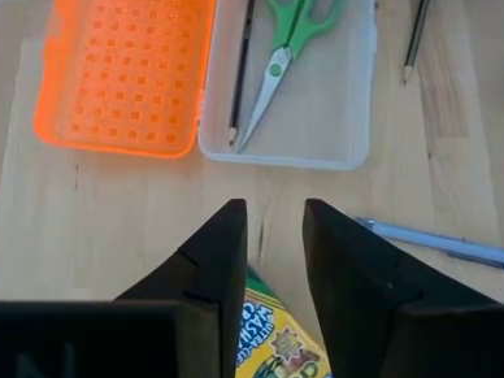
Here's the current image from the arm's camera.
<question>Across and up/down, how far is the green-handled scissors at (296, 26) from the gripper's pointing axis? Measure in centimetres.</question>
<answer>The alignment correction needed for the green-handled scissors at (296, 26) in the gripper frame is 4.4 centimetres right and 3.3 centimetres up.</answer>
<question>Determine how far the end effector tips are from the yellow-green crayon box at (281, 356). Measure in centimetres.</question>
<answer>The yellow-green crayon box at (281, 356) lies roughly 21.7 centimetres from the fingertips.</answer>
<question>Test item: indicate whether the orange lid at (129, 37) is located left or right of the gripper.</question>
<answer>The orange lid at (129, 37) is positioned to the gripper's left.</answer>
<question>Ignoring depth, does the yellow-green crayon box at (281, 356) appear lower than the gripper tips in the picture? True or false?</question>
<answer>True.</answer>
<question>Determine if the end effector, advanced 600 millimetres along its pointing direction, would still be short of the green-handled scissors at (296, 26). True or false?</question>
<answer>false</answer>
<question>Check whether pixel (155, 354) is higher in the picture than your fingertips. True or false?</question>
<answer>False.</answer>
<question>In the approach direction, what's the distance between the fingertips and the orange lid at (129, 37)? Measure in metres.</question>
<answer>Counting only the direction the gripper points, the orange lid at (129, 37) is ahead of the jaw tips by 0.314 metres.</answer>
